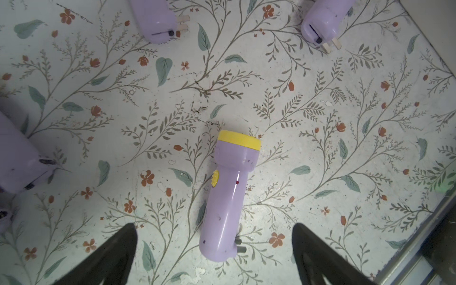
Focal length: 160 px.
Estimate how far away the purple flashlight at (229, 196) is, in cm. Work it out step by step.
Real size ≈ 12.0 cm
Edge pixels: (219, 261), (239, 133)
Apparent size = √((239 − 219)² + (261 − 133)²) = 130 px
Distance from the camera = focal length × real size ÷ apparent size = 160 × 12.0 ÷ 130 = 14.8 cm
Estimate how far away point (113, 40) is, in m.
0.187
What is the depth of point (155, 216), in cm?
18.4
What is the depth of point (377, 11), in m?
0.208
